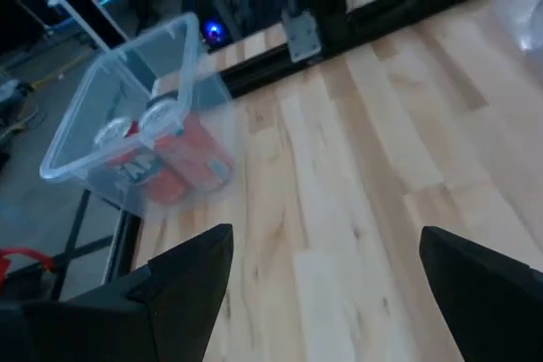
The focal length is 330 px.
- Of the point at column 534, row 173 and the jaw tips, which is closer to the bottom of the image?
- The jaw tips.
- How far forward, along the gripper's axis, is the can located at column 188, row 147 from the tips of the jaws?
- 27.9 centimeters.
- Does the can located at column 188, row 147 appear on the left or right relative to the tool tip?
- Left.
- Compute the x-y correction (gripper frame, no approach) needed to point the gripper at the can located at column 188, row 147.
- Left by 14.2 centimeters, down by 3.5 centimeters.
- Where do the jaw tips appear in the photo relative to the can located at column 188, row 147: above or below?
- Below.
